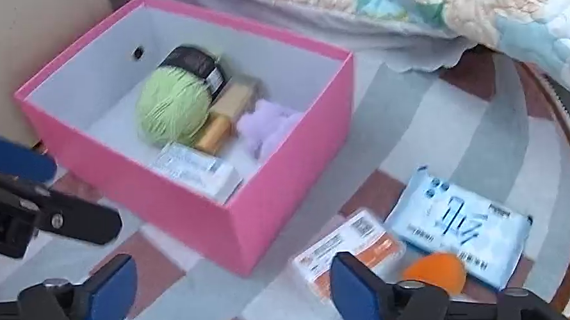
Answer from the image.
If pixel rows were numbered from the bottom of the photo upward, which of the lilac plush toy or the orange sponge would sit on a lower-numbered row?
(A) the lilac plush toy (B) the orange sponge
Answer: B
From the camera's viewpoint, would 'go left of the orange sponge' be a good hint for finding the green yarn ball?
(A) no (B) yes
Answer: B
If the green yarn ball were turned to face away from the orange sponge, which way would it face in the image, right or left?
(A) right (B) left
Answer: B
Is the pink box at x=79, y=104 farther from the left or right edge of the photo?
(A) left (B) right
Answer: B
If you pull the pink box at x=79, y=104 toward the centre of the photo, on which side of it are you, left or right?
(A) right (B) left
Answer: A
